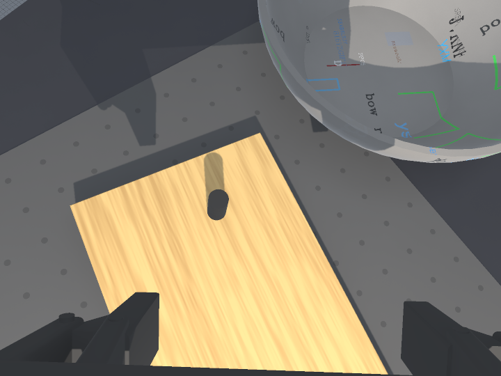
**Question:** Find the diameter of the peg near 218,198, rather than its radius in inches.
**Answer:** 0.5 in

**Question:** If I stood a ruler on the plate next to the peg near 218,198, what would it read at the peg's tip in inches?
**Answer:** 1.0 in

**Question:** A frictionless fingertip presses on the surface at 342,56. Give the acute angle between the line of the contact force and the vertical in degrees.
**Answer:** 0 deg

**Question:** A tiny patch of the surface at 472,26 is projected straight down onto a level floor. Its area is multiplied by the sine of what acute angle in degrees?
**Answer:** 41 deg

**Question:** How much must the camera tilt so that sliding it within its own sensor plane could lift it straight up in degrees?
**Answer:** 69 deg

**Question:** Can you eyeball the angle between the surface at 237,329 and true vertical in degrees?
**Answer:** 90 deg

